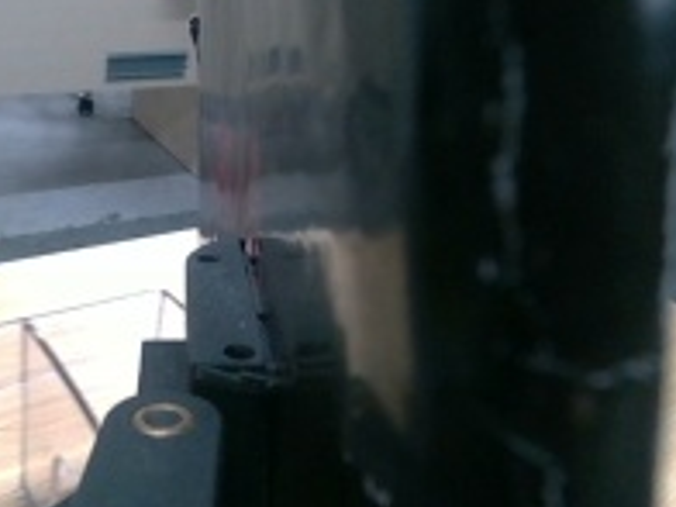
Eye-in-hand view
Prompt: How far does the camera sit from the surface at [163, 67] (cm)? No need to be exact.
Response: I'd say 174 centimetres.

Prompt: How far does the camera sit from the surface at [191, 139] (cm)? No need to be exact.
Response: I'd say 208 centimetres.

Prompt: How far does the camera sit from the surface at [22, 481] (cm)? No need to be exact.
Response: I'd say 40 centimetres.

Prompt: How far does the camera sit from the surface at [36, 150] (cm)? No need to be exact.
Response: I'd say 201 centimetres.

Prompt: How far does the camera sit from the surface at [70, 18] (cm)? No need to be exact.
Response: I'd say 153 centimetres.

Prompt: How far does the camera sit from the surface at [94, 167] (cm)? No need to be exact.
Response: I'd say 201 centimetres.

